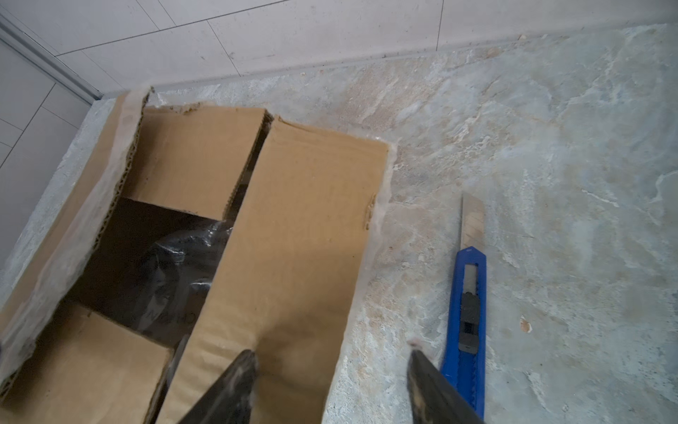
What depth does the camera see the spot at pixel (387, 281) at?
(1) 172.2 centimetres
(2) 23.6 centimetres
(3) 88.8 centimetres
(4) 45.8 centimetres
2
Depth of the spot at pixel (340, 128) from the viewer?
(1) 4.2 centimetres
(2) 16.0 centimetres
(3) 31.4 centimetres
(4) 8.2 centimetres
3
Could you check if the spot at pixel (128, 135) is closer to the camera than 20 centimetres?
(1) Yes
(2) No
1
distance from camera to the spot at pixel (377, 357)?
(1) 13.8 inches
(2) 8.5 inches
2
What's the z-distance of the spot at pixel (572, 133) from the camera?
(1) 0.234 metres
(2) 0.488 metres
1
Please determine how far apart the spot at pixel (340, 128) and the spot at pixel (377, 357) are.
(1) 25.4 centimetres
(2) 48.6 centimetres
1
